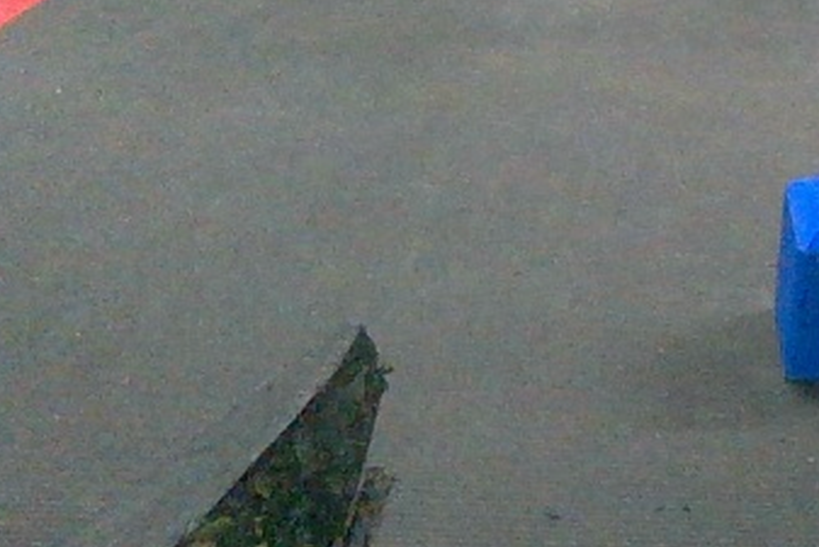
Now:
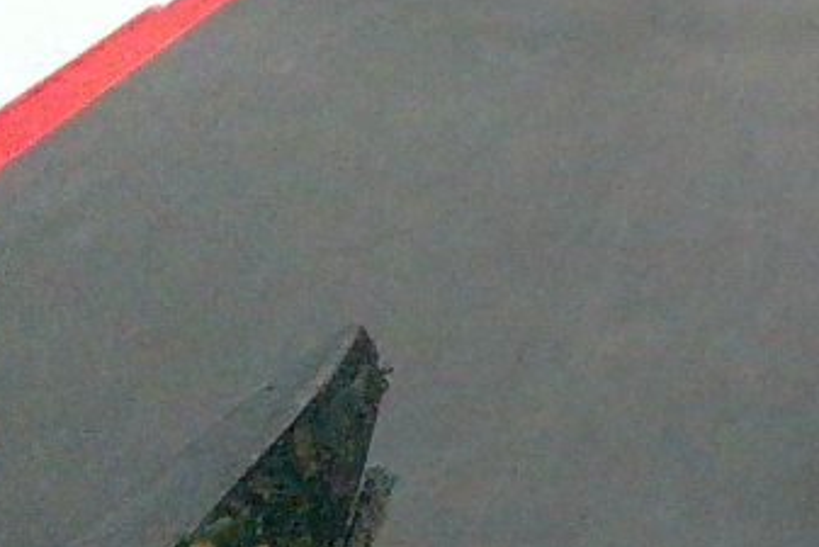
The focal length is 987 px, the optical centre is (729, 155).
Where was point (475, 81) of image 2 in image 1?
[267, 91]
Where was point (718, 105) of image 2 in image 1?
[511, 95]
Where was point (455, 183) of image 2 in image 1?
[255, 177]
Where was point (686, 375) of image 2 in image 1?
[500, 308]
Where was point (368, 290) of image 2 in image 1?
[171, 273]
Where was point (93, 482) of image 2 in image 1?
out of view
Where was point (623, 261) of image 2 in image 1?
[431, 225]
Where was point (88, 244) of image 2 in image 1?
out of view
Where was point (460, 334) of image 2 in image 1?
[273, 299]
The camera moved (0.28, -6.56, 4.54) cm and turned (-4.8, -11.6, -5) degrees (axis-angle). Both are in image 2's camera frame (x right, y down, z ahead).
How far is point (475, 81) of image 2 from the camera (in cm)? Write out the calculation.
In image 1: (267, 91)
Lens distortion: small
Corrected for the turn = (267, 91) rotated by (4.8, 11.6, 5) degrees = (499, -15)
Disparity in y = -15 − 81 = -96 px
Pixels from centre = -15 − 155 = -170 px
Depth = (focal length × move down − pixels from centre × move ahead) ÷ disparity = (987 × (-6.56) − (-170) × 4.54) ÷ (-96) = (-6474.72 − (-771.8)) ÷ (-96) = -5702.92 ÷ (-96) = 59.4 cm
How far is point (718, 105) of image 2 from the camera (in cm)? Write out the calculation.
In image 1: (511, 95)
Lens distortion: small
Corrected for the turn = (511, 95) rotated by (4.8, 11.6, 5) degrees = (723, 4)
Disparity in y = 4 − 105 = -101 px
Pixels from centre = 4 − 155 = -151 px
Depth = (focal length × move down − pixels from centre × move ahead) ÷ disparity = (987 × (-6.56) − (-151) × 4.54) ÷ (-101) = (-6474.72 − (-685.54)) ÷ (-101) = -5789.18 ÷ (-101) = 57.3 cm
